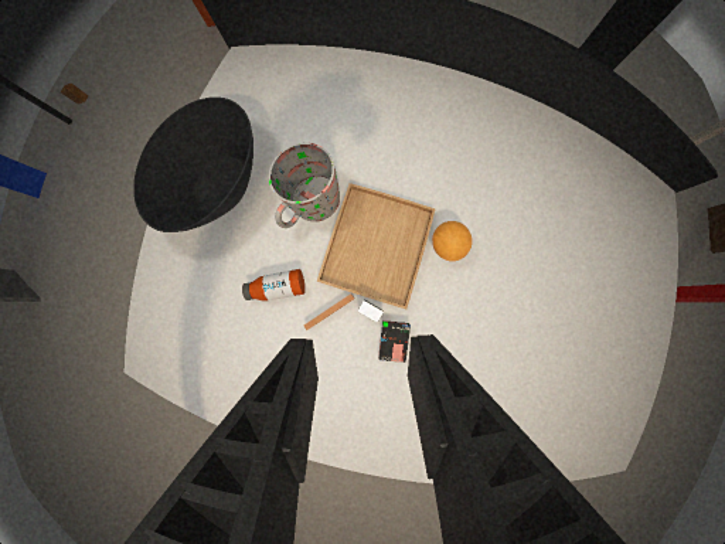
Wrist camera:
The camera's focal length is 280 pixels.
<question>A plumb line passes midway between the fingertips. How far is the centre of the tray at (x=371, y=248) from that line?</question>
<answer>10.0 cm</answer>
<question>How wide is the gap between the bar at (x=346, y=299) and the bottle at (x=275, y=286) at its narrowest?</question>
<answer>4.2 cm</answer>
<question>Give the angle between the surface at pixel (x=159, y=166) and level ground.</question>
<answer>67 deg</answer>
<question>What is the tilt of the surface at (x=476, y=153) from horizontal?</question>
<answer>0 deg</answer>
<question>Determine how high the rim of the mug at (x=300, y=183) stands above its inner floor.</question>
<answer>11.2 cm</answer>
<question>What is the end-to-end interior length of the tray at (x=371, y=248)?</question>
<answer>16.8 cm</answer>
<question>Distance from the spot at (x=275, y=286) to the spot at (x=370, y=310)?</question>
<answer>15.6 cm</answer>
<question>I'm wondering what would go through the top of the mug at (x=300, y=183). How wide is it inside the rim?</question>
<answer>8.9 cm</answer>
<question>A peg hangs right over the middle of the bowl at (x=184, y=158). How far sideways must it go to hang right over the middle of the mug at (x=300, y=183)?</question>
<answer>20.6 cm</answer>
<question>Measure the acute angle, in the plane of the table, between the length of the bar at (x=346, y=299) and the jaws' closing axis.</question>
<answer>32 deg</answer>
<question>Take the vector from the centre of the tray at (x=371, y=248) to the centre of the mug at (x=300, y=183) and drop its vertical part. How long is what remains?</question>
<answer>13.9 cm</answer>
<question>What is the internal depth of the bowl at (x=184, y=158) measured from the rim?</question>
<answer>12.6 cm</answer>
